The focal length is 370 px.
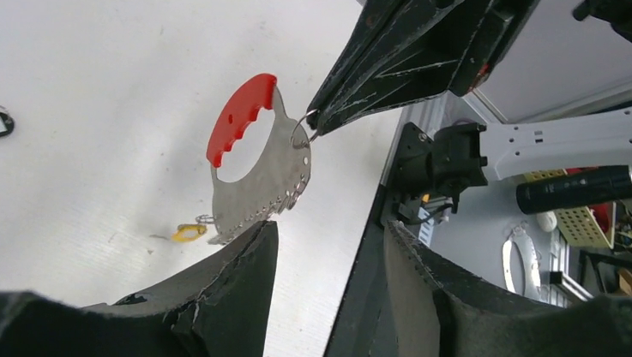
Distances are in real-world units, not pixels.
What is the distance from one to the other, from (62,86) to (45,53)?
34 mm

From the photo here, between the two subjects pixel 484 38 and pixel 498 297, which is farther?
pixel 484 38

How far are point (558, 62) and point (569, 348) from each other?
753 mm

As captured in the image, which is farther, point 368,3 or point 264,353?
point 264,353

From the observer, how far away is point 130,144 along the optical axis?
1.258 feet

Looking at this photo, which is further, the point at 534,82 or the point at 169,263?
the point at 534,82

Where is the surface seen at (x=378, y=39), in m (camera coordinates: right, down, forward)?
(0.028, -0.062, 0.165)

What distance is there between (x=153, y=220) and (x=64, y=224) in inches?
2.89

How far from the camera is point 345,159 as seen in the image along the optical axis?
0.53m

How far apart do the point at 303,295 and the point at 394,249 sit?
13.91 inches

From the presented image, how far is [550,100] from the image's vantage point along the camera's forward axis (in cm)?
70.3

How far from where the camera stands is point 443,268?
92 millimetres

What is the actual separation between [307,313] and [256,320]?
355mm

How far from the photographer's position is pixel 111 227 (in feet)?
1.17

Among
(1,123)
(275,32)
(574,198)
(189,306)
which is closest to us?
(189,306)

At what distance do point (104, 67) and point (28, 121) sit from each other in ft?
0.28

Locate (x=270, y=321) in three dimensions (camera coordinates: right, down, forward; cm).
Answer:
(-5.1, 16.1, 41.9)

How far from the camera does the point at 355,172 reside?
1.764ft

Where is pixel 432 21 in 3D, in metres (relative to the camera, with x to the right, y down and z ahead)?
(0.049, -0.066, 0.155)

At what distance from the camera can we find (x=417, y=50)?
0.18 m

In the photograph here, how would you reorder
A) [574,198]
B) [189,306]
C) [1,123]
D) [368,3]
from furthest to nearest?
[574,198] → [1,123] → [368,3] → [189,306]

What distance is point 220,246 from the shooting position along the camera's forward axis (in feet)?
1.35

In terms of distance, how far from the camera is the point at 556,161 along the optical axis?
1.382ft
